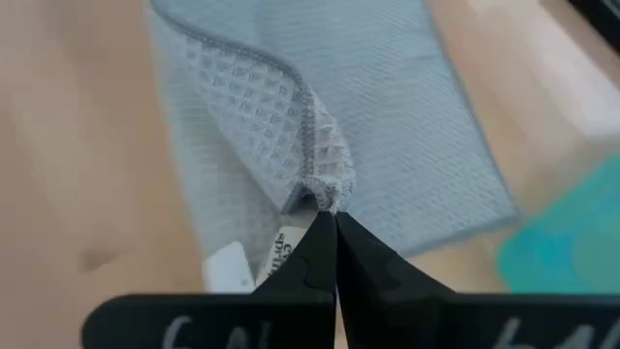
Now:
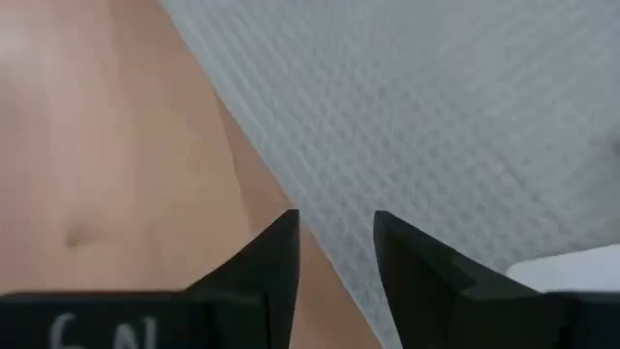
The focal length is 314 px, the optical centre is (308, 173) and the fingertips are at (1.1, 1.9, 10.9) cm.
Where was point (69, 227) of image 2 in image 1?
[82, 251]
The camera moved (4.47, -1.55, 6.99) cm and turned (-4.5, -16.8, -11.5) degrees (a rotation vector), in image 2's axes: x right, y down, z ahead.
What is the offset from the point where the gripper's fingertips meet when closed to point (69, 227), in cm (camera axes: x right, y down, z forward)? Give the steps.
Same point in image 1: (82, 251)
Lens distortion: small
Without the rotation = (82, 251) rotated by (4.5, 16.8, 11.5) degrees = (195, 185)
Parallax in x = 195 − 69 = 126 px
Pixels from centre = 195 − 308 = -113 px
Depth = (focal length × move right − pixels from centre × move ahead) ÷ parallax = (314 × 4.47 − (-113) × 6.99) ÷ 126 = (1403.58 − (-789.87)) ÷ 126 = 2193.45 ÷ 126 = 17.4 cm
Right of the camera ≈ -13.5 cm
Down from the camera ≈ 3.0 cm
From the fingertips = (right, down, depth) − fingertips = (-13.5, 3.0, 17.4) − (1.1, 1.9, 10.9) = (-14.6, 1.1, 6.5) cm
Would closing now pinch that exact spot? no
